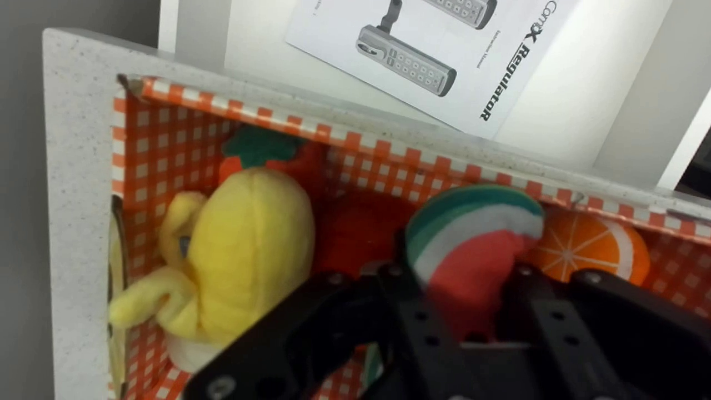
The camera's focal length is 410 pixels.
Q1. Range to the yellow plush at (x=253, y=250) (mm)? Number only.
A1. 154

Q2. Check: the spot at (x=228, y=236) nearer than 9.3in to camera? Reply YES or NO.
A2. YES

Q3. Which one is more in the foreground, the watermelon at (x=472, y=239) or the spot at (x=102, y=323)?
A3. watermelon at (x=472, y=239)

